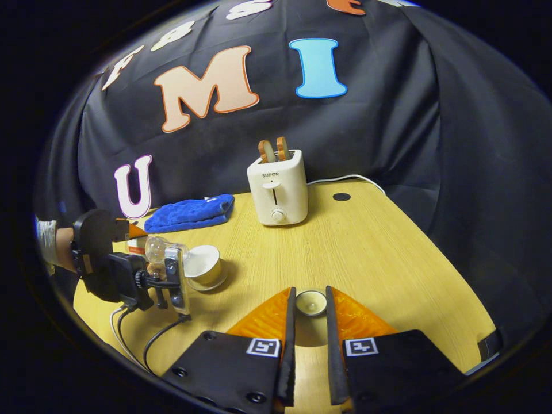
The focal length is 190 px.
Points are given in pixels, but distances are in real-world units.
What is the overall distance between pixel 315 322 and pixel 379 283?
19.4 centimetres

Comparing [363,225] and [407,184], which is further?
[407,184]

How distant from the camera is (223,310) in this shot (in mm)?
256

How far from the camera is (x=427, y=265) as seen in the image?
0.227 m

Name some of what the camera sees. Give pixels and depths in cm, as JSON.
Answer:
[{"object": "lid", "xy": [311, 302], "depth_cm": 12.1}]

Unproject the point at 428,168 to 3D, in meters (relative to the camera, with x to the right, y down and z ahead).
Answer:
(0.554, -0.172, 0.500)

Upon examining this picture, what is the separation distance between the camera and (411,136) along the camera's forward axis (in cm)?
47.8

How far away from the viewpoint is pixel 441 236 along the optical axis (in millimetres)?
500

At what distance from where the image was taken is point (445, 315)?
0.421 feet

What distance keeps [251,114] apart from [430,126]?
64.5 cm

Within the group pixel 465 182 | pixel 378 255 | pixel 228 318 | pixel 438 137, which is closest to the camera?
pixel 228 318

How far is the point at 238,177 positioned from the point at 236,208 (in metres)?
0.155

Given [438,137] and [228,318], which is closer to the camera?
[228,318]

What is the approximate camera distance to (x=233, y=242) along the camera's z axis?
44.8 cm

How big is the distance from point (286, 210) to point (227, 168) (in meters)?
0.382

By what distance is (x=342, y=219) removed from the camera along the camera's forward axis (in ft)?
1.447

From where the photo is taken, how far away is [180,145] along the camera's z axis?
64.1 centimetres

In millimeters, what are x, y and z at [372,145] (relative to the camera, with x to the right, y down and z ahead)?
(323, -246, 542)
